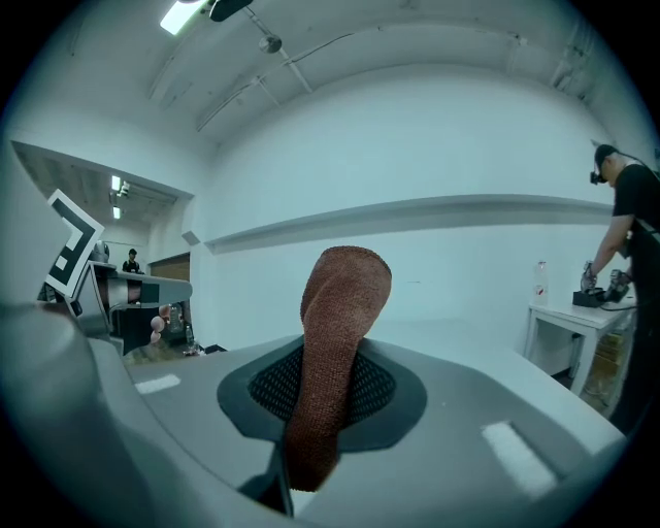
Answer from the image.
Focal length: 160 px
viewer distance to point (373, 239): 101.4 cm.
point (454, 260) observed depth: 81.5 cm.
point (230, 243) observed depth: 156.0 cm.
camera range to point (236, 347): 144.3 cm.
